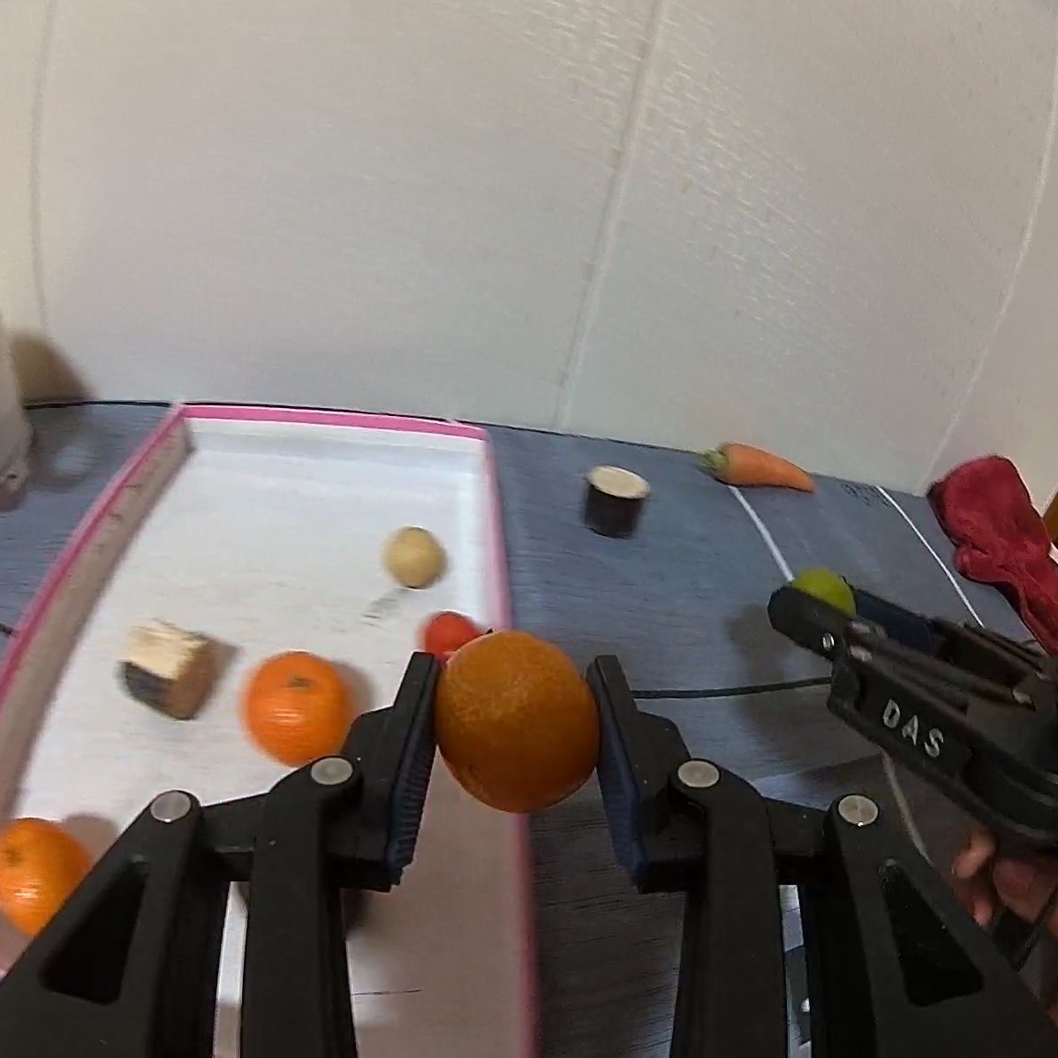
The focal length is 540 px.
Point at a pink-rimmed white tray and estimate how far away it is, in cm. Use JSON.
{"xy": [244, 525], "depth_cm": 25.0}
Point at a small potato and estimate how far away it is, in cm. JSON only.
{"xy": [416, 557], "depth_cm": 23.0}
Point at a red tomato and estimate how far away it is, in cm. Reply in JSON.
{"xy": [445, 633], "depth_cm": 19.6}
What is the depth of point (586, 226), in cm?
28.6
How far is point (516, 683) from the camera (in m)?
0.100
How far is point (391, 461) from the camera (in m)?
0.304
